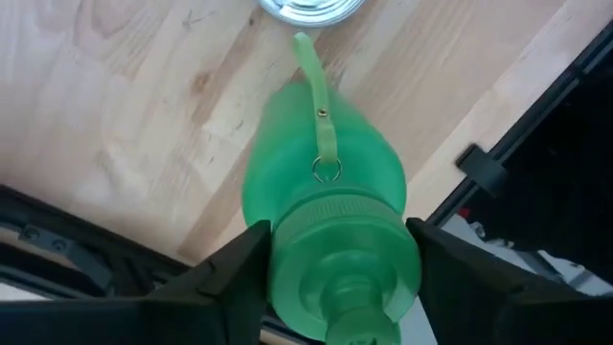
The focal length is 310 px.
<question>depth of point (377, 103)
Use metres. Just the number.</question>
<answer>0.249</answer>
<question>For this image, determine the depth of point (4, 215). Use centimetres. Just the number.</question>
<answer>23.1</answer>
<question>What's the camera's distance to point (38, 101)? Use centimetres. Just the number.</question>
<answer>21.9</answer>
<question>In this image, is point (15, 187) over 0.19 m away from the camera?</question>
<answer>Yes</answer>
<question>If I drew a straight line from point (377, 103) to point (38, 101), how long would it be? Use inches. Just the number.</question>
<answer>9.8</answer>
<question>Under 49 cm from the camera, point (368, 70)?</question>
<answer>Yes</answer>
